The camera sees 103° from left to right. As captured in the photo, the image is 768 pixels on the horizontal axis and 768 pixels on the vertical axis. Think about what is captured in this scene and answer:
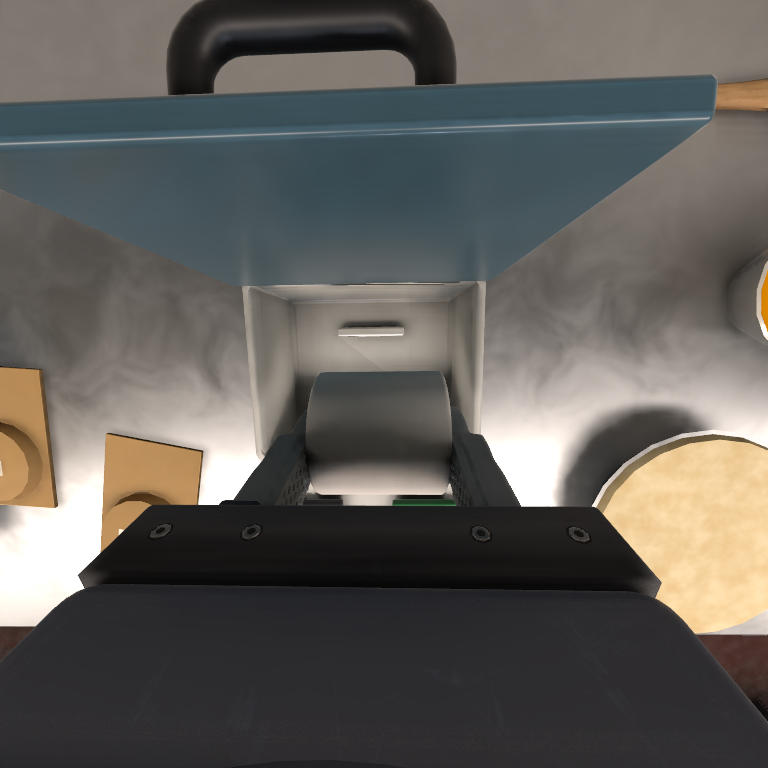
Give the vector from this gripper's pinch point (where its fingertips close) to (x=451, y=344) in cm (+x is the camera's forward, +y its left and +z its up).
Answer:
(11.3, -6.3, 5.7)

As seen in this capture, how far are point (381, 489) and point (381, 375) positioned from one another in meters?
0.051

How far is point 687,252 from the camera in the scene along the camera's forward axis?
0.270 m

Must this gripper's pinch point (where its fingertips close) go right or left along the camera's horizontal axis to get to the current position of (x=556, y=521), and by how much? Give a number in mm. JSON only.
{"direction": "right", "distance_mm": 40}

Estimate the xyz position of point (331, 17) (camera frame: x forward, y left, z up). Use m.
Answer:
(0.068, 0.012, 0.083)

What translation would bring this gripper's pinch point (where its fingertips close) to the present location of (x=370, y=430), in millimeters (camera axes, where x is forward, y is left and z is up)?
(-41, 4, 2)

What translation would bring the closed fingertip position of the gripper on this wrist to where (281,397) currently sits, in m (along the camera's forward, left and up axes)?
(0.088, 0.085, 0.010)

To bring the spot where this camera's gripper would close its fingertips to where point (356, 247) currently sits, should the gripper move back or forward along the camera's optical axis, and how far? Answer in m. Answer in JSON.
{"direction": "back", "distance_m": 0.043}

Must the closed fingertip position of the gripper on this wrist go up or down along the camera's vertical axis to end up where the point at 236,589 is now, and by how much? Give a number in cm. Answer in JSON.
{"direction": "down", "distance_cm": 1.6}

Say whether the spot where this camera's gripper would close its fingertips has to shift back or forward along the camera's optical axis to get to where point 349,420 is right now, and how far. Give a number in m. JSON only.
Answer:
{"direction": "back", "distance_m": 0.040}

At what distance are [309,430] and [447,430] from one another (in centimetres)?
5.6

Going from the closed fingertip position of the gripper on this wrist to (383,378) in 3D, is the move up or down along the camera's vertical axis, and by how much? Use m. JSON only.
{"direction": "up", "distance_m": 0.024}

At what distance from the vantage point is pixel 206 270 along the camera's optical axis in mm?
149

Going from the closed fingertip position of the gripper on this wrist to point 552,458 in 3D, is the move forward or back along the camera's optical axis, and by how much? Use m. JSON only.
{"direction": "forward", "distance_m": 0.140}

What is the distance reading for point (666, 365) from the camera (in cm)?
28.6

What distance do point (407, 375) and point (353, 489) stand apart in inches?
2.21

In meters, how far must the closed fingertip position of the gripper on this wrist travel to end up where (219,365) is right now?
0.214

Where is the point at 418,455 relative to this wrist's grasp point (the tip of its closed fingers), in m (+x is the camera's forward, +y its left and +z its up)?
(-0.041, -0.015, -0.008)

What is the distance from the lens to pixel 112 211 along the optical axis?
0.087m

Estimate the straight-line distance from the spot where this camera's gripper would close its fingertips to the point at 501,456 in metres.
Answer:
0.192
